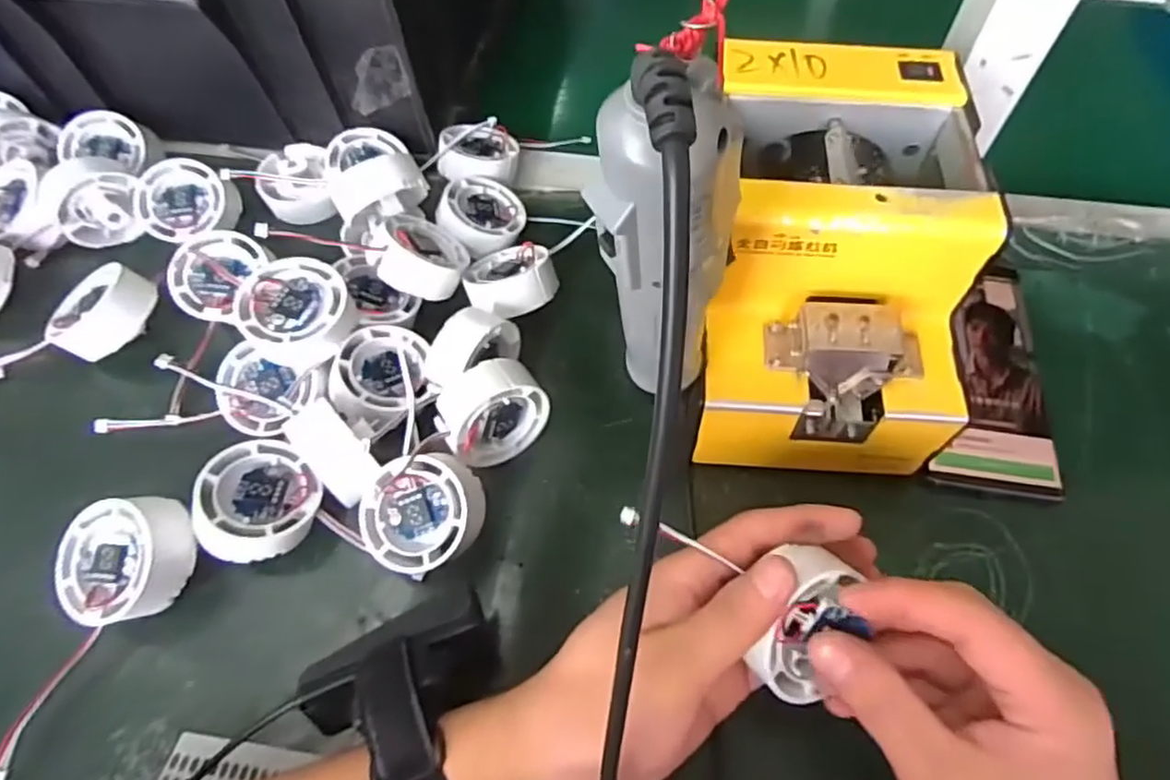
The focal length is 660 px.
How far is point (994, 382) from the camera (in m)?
0.40
